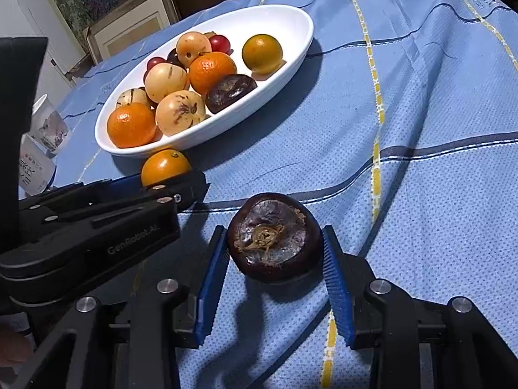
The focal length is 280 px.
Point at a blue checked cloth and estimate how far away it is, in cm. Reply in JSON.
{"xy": [502, 163], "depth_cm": 12.5}
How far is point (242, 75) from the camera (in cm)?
21.9
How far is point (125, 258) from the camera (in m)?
0.09
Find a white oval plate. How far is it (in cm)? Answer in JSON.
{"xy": [287, 23], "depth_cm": 28.7}
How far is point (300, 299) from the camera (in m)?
0.12
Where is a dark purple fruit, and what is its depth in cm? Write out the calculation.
Pixel: (274, 237)
Endpoints: (227, 237), (321, 237)
Apparent size = 321 − 227 = 94 px
True size ≈ 3.8 cm
Distance from the camera = focal length × true size ÷ apparent size = 280 × 3.8 ÷ 94 = 11.3 cm
